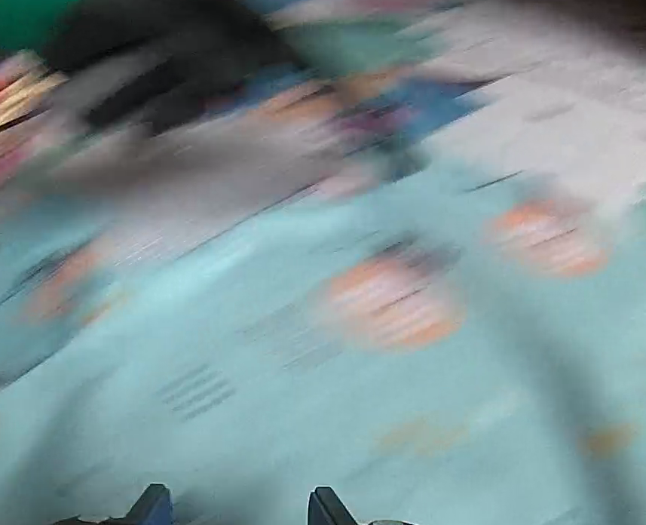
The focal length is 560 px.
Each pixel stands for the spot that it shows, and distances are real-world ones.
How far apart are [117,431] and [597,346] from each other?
0.792 ft

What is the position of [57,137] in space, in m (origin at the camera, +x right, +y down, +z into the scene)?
(-0.311, -0.162, 0.611)

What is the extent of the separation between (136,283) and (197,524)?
0.591 feet

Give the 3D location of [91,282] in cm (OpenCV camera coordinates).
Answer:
(-15.2, 1.0, 34.9)

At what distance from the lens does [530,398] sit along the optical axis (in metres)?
0.24

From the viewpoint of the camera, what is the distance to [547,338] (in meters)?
0.27

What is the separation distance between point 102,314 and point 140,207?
131 mm

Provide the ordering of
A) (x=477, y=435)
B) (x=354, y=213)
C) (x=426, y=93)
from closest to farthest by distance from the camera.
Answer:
(x=477, y=435) < (x=354, y=213) < (x=426, y=93)

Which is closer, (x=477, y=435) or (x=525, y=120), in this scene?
(x=477, y=435)

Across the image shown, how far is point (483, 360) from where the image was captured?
0.846 ft

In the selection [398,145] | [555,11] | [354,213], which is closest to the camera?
[354,213]

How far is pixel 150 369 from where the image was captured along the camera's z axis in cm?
27.4

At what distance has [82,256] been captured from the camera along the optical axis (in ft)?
1.24

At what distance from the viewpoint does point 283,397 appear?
25.1cm

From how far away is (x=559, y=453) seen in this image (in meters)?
0.21

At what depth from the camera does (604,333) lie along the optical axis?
265 millimetres

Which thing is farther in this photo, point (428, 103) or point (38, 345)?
point (428, 103)

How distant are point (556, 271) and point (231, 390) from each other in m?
0.20

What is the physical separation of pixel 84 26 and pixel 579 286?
298 mm

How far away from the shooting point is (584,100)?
515 mm

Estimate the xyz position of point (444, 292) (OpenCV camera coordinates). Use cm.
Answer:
(6.6, 1.5, 30.0)

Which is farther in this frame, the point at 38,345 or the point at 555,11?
the point at 555,11

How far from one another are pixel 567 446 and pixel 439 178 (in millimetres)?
232
